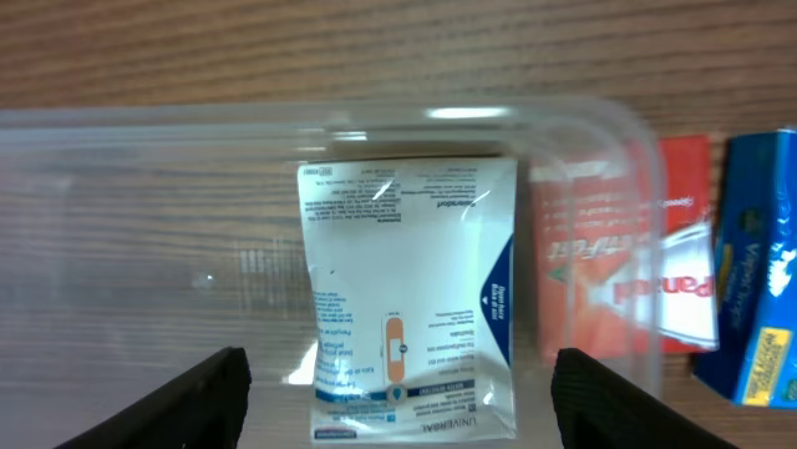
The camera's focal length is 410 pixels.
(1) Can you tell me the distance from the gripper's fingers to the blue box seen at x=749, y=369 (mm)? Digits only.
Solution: 155
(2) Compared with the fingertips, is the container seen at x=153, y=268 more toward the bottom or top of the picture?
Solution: top
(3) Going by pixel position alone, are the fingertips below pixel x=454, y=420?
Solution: no
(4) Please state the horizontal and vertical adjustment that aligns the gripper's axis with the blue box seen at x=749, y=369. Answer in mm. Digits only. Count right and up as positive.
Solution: [140, -47]
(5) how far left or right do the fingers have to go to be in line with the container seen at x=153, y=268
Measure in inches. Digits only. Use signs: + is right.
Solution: -4.8
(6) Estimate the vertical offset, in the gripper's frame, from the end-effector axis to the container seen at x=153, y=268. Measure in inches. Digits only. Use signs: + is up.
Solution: -1.3
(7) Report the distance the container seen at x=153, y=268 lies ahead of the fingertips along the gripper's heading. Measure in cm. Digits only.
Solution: 10.0
